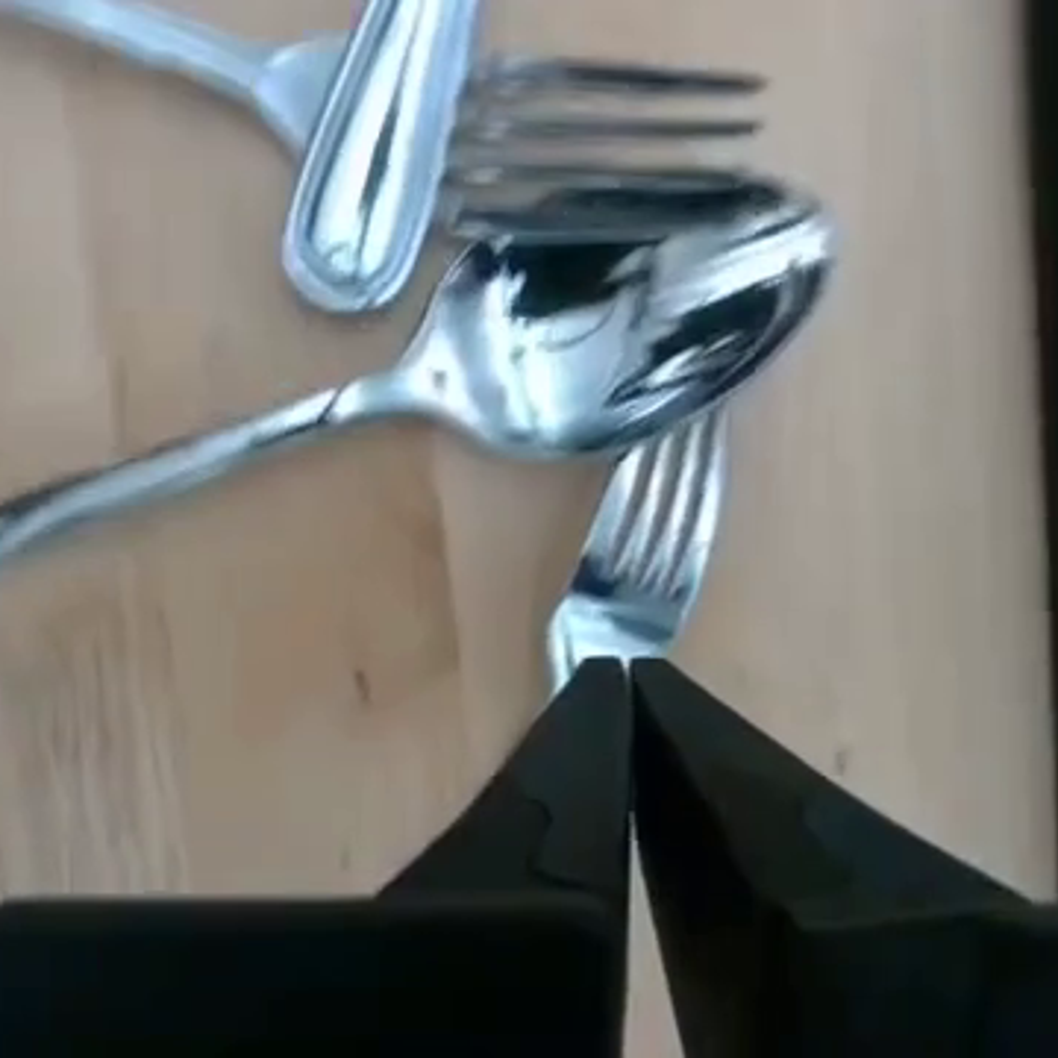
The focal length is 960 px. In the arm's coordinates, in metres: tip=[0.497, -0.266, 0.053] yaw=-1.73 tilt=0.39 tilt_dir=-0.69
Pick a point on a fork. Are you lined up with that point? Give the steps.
Fork: pixel (645, 545)
Spot straight below the gripper: (526, 640)
Offset right in the picture ≈ 0.019 m
Offset up in the picture ≈ 0.015 m
Picture right, in the arm's axes = (cos(yaw), sin(yaw)) = (cos(-1.73), sin(-1.73)) = (-0.159, -0.987)
Picture up, in the arm's axes = (-sin(yaw), cos(yaw)) = (0.987, -0.159)
Move = offset right · picture right + offset up · picture up = 0.019 · (-0.159, -0.987) + 0.015 · (0.987, -0.159) = (0.012, -0.021) m
Goal = tip + move = (0.497, -0.266) + (0.012, -0.021) = (0.509, -0.287) m
Length of the move = √(0.012² + (-0.021)²) = 0.024 m
Lined up (within 0.02 m)? 0.024 ≥ 0.02, so no
